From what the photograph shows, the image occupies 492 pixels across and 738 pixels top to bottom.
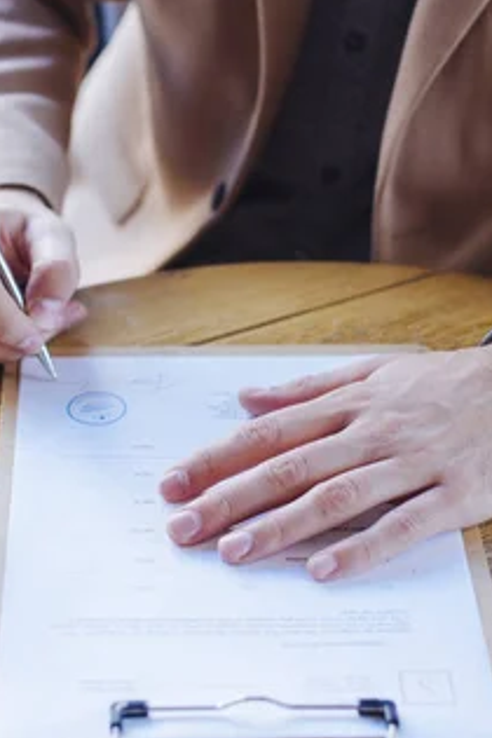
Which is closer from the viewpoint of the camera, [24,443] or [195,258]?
[24,443]

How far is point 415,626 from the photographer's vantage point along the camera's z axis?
3.44ft

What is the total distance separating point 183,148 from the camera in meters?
1.69

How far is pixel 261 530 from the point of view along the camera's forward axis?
1099 millimetres

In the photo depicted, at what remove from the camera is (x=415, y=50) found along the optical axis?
58.1 inches

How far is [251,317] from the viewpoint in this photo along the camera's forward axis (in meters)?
1.39

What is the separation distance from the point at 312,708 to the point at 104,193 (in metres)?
0.91

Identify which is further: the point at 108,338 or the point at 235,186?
the point at 235,186

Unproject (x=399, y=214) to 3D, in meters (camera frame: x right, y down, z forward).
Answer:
(0.15, -0.15, 1.58)

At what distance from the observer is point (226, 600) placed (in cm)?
106

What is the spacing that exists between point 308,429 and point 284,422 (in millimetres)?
18

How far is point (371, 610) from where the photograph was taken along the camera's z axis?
41.7 inches

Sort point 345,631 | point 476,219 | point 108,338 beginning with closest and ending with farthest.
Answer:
point 345,631, point 108,338, point 476,219

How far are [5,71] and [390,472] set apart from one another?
2.14 ft

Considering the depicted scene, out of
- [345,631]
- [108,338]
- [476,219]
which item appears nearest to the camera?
[345,631]

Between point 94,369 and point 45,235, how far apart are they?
136mm

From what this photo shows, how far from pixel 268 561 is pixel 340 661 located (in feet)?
0.36

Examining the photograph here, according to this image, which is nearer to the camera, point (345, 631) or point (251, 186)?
point (345, 631)

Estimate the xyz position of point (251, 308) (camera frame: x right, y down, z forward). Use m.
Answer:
(0.01, -0.05, 1.40)

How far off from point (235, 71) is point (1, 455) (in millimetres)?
577

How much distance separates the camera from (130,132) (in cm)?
178

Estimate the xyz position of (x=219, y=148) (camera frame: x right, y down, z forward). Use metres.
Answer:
(-0.03, -0.23, 1.67)

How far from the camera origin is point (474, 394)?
4.02 ft
